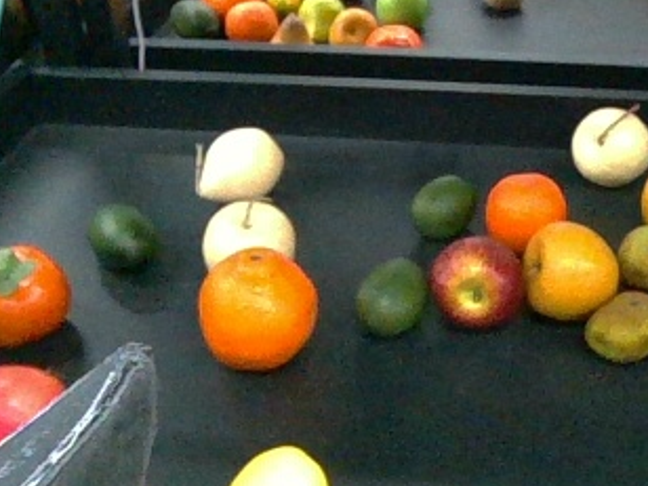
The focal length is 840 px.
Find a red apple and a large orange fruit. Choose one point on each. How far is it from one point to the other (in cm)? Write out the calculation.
Red apple: pixel (474, 272), depth ≈ 70.7 cm
Large orange fruit: pixel (255, 299), depth ≈ 65.5 cm
Offset across the image ≈ 17.5 cm
Depth offset = 70.7 − 65.5 = 5.2 cm
Distance = √(offset across the image² + depth offset²) = √(17.5² + 5.2²) = 18.3 cm
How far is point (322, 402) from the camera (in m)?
0.658
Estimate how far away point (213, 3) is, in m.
1.331
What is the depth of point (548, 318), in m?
0.739
